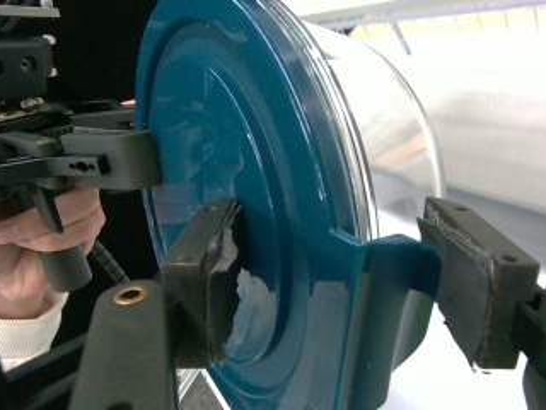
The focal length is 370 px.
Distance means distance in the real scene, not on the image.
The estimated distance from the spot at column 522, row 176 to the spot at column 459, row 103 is 0.111 m.
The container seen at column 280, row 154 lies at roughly 0.083 m from the camera.
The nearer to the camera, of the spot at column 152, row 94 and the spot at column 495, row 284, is the spot at column 495, row 284.
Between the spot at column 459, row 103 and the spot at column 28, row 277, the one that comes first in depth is the spot at column 28, row 277.
